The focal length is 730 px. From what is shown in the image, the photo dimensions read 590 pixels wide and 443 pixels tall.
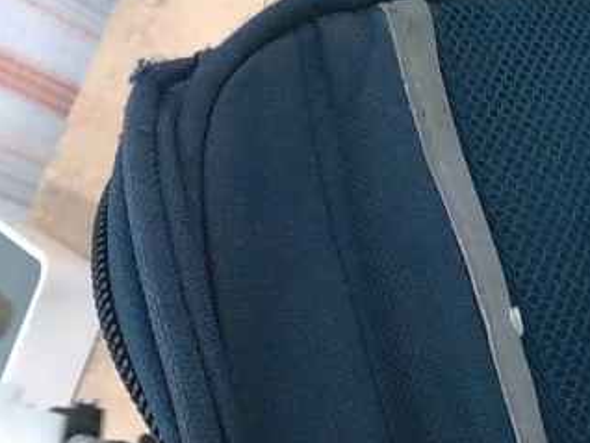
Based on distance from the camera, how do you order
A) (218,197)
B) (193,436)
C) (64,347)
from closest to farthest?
(193,436) → (218,197) → (64,347)

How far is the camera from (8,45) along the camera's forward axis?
0.672 metres

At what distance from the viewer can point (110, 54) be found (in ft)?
2.208

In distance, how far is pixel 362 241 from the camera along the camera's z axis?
13.7cm

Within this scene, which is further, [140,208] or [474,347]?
[474,347]

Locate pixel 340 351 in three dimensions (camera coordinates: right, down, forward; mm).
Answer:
(8, 23, 130)

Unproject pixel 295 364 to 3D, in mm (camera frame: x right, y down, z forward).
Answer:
(0, 25, 124)

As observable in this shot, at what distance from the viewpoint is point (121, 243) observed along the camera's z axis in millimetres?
92

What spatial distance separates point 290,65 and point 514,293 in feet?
0.195

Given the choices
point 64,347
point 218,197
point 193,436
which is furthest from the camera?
point 64,347

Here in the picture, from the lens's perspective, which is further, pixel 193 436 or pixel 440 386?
pixel 440 386

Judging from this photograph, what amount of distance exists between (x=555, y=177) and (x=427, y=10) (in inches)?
1.60

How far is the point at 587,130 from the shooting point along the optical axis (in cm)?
14.9

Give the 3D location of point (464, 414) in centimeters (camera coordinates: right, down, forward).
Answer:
(3.1, 3.6, 13.4)

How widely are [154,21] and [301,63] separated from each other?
0.528 metres

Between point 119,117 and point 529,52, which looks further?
point 119,117

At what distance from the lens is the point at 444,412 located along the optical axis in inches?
5.27

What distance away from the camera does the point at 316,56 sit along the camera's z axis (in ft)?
0.445

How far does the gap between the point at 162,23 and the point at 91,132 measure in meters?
0.119

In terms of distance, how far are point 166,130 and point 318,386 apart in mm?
53

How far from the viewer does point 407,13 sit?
14.4 cm

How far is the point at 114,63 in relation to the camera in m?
0.661

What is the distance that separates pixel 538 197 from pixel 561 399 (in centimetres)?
3.8
